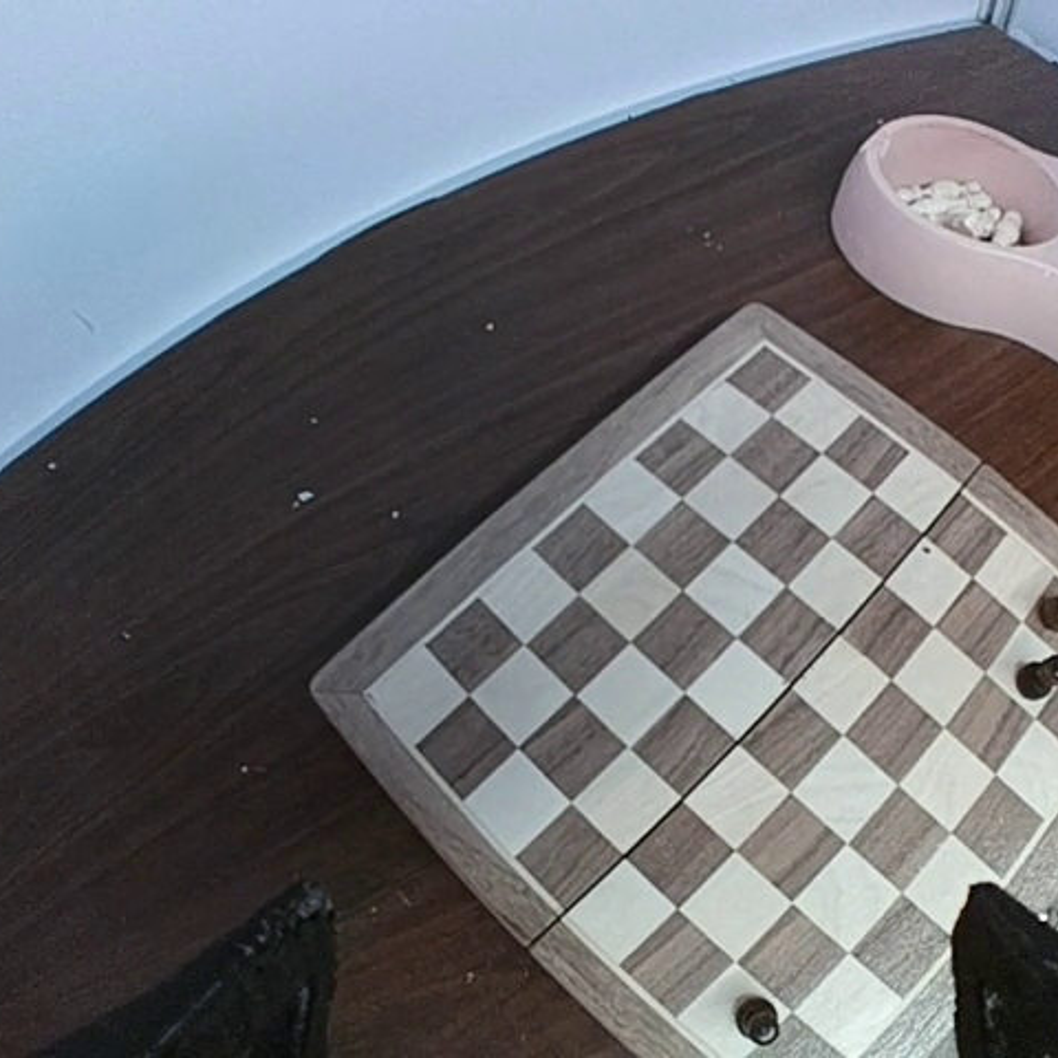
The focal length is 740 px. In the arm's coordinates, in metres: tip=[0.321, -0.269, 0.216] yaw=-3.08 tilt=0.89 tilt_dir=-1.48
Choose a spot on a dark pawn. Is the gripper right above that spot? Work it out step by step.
Dark pawn: pixel (1039, 677)
Spot straight below the gripper: (667, 911)
Offset right in the image ≈ 0.151 m
Offset up in the image ≈ 0.081 m
Image right, in the arm's axes = (cos(yaw), sin(yaw)) = (cos(-3.08), sin(-3.08)) = (-0.998, -0.062)
Image up, in the arm's axes = (-sin(yaw), cos(yaw)) = (0.062, -0.998)
Move = offset right * image right + offset up * image up = 0.151 * (-0.998, -0.062) + 0.081 * (0.062, -0.998) = (-0.146, -0.090) m
Target = tip + move = (0.321, -0.269) + (-0.146, -0.090) = (0.175, -0.359) m
Length of the move = sqrt((-0.146)^2 + (-0.090)^2) = 0.172 m
Lined up (within 0.02 m)? 0.172 >= 0.02, so no
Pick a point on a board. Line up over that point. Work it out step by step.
Board: pixel (699, 715)
Spot straight below the gripper: (667, 911)
Offset right in the image ≈ 0.013 m
Offset up in the image ≈ 0.075 m
Image right, in the arm's axes = (cos(yaw), sin(yaw)) = (cos(-3.08), sin(-3.08)) = (-0.998, -0.062)
Image up, in the arm's axes = (-sin(yaw), cos(yaw)) = (0.062, -0.998)
Move = offset right * image right + offset up * image up = 0.013 * (-0.998, -0.062) + 0.075 * (0.062, -0.998) = (-0.008, -0.076) m
Target = tip + move = (0.321, -0.269) + (-0.008, -0.076) = (0.313, -0.345) m
Length of the move = sqrt((-0.008)^2 + (-0.076)^2) = 0.076 m
Lined up before moving (within 0.02 m)? 0.076 >= 0.02, so no
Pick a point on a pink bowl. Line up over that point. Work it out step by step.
Pink bowl: pixel (1043, 292)
Spot straight below the gripper: (667, 911)
Offset right in the image ≈ 0.213 m
Offset up in the image ≈ 0.293 m
Image right, in the arm's axes = (cos(yaw), sin(yaw)) = (cos(-3.08), sin(-3.08)) = (-0.998, -0.062)
Image up, in the arm's axes = (-sin(yaw), cos(yaw)) = (0.062, -0.998)
Move = offset right * image right + offset up * image up = 0.213 * (-0.998, -0.062) + 0.293 * (0.062, -0.998) = (-0.194, -0.306) m
Target = tip + move = (0.321, -0.269) + (-0.194, -0.306) = (0.127, -0.575) m
Length of the move = sqrt((-0.194)^2 + (-0.306)^2) = 0.362 m
Lined up before moving (within 0.02 m)? 0.362 >= 0.02, so no
